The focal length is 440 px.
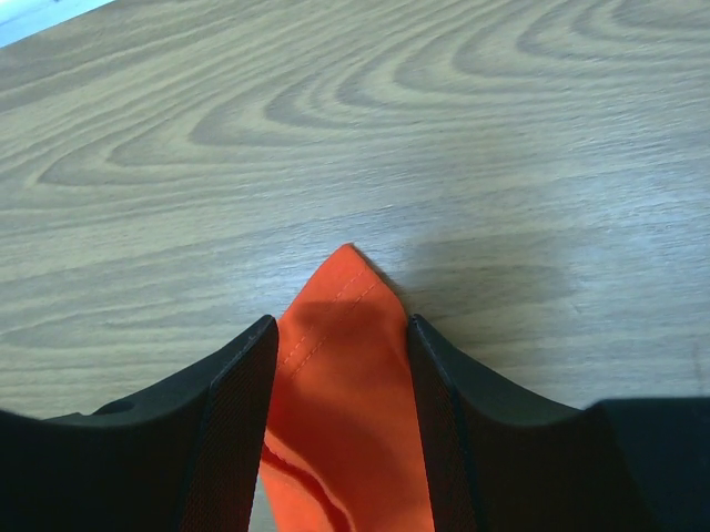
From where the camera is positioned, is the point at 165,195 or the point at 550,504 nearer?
the point at 550,504

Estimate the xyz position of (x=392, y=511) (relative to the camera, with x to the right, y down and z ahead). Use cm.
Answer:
(1.2, 8.8, 15.7)

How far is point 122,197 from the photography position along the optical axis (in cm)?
19.2

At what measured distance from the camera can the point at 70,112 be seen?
198 mm

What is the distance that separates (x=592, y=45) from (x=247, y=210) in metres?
0.13

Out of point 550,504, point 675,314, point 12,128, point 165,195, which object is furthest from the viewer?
point 12,128

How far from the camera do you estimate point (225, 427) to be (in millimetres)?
92

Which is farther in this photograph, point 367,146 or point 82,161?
point 82,161

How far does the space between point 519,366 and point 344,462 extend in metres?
0.07

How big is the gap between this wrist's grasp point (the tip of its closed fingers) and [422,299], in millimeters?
30

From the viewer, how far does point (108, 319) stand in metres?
0.20

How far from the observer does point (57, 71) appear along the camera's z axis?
0.20 metres

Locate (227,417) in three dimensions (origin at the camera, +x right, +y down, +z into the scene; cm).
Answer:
(-2.8, 3.2, 9.3)

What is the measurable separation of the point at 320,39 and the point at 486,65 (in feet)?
0.20

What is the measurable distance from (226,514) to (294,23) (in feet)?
0.52

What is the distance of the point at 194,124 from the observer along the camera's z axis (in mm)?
176

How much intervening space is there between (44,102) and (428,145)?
7.22 inches

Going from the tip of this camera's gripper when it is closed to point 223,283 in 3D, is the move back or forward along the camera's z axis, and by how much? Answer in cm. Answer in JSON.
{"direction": "forward", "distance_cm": 2.9}

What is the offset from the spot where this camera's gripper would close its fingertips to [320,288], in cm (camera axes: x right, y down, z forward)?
(-0.8, -1.2, 1.1)

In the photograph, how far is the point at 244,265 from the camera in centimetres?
17.4

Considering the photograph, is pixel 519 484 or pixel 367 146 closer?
pixel 519 484

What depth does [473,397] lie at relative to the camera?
0.08 metres

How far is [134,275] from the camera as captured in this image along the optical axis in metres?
0.19

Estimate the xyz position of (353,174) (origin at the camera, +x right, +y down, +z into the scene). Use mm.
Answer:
(-2, -34, 156)

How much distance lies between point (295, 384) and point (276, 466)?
0.03m

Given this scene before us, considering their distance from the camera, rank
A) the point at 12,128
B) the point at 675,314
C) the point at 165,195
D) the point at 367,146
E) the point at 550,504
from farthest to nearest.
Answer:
the point at 12,128 → the point at 165,195 → the point at 367,146 → the point at 675,314 → the point at 550,504

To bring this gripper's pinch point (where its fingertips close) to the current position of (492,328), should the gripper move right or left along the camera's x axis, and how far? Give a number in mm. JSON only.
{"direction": "right", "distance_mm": 51}
